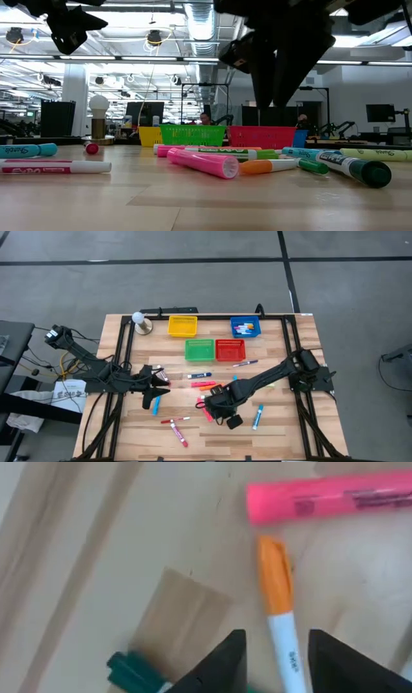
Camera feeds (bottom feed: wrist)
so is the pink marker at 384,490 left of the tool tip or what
Nope.
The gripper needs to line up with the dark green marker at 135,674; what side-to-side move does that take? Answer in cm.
6 cm to the left.
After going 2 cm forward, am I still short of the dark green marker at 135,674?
Yep.
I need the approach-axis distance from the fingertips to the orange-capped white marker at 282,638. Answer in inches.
2 in.
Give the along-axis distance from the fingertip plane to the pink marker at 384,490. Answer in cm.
5 cm.
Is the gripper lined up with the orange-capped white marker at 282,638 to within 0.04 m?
Yep.
